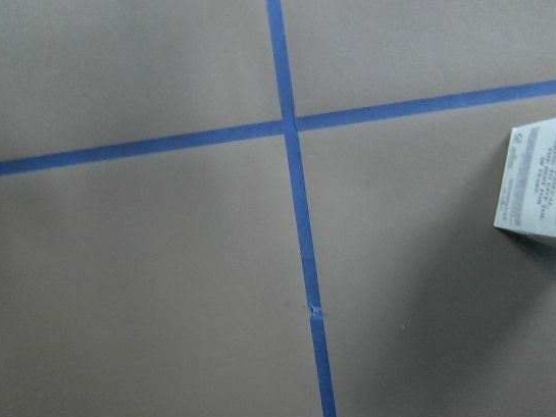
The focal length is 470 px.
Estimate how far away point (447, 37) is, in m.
0.319
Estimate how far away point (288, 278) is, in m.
0.339
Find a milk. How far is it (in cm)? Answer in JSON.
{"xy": [549, 184], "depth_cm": 27.5}
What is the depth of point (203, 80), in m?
0.321
